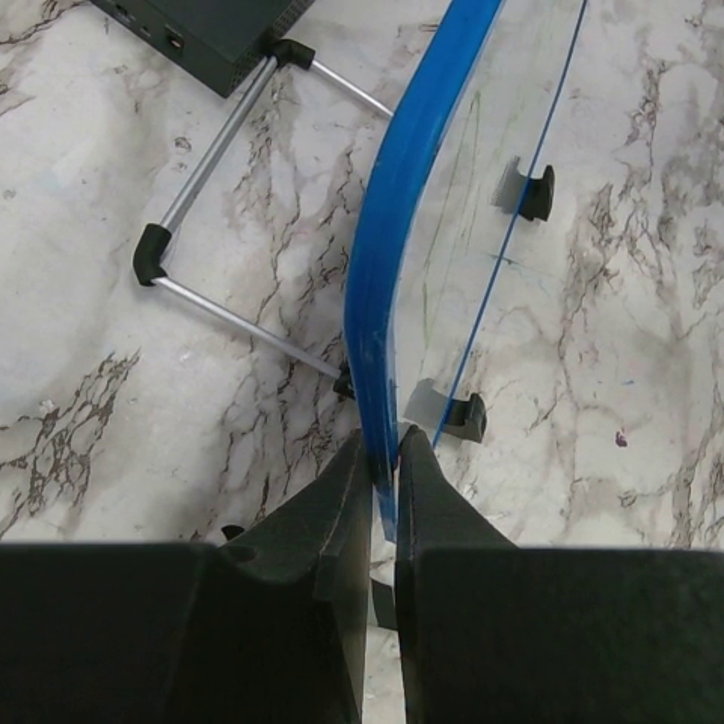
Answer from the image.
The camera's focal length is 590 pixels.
- Side offset from my fingertips to the metal-rod stand at 287,52? [cm]
- Left 5.8 cm
- how far till the fingertips are even with the metal-rod stand at 287,52
[cm]
- 23.4 cm
